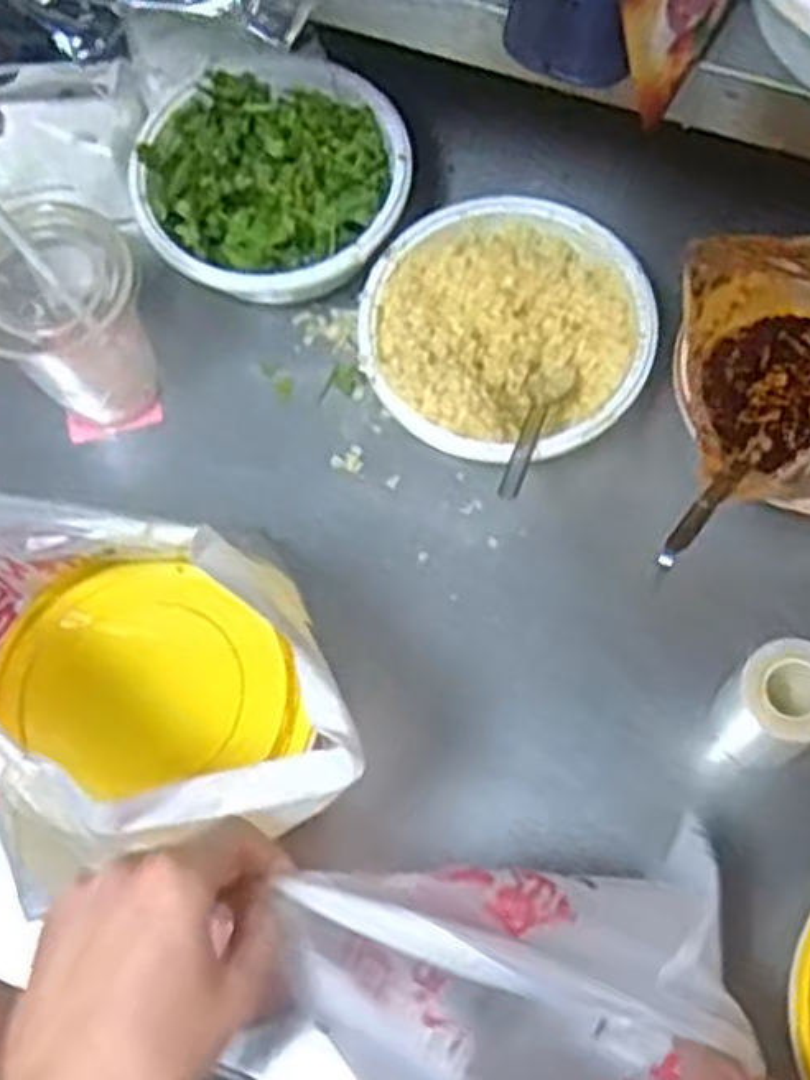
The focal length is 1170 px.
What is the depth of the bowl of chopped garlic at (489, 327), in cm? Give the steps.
Edges: (403, 429), (607, 227)
Physical size: about 17.2 cm
Size in pixels = sqrt((607 - 403)^2 + (429 - 227)^2) = 287 px
Depth = focal length * physical size / size in pixels = 1170 * 17.2 / 287 = 70.1 cm
